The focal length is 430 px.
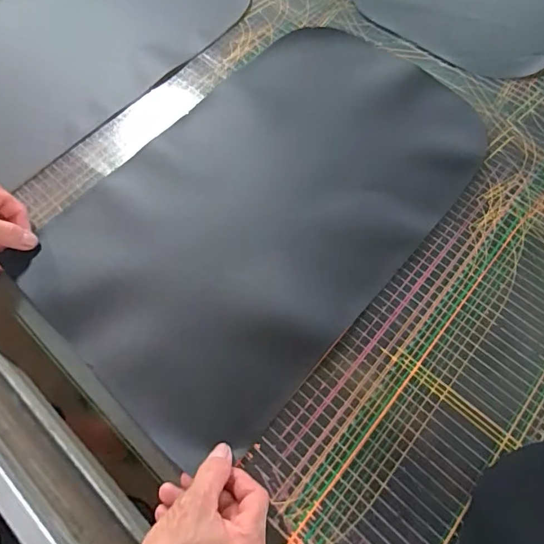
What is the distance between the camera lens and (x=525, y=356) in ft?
1.288

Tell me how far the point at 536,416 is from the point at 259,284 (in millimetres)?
288

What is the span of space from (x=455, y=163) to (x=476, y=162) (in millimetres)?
25

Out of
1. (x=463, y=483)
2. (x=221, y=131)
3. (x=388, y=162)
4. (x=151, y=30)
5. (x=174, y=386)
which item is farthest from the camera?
(x=151, y=30)

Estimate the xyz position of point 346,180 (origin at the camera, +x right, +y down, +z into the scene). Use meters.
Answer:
(0.087, -0.108, 0.480)

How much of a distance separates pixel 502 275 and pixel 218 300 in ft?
0.973

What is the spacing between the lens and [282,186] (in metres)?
0.495

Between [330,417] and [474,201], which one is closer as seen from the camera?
[330,417]

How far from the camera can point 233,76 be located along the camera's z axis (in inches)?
21.47

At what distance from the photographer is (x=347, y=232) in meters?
0.459

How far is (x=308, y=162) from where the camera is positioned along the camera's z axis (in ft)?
1.630

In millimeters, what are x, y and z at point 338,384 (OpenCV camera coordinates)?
(63, 103, 407)

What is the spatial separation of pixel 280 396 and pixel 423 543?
163 mm

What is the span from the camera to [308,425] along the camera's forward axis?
0.398 m

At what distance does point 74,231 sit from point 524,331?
48.5 cm

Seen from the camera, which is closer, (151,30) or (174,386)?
(174,386)

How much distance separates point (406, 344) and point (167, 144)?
0.363 m

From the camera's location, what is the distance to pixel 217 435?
15.75 inches

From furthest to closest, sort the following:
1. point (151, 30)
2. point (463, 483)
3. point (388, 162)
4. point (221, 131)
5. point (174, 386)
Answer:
point (151, 30), point (221, 131), point (388, 162), point (174, 386), point (463, 483)

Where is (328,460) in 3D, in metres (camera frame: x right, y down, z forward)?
(0.051, 0.161, 0.386)

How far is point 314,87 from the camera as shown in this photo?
51.8cm

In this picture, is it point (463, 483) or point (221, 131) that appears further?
point (221, 131)

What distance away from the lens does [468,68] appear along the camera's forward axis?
50.8 centimetres
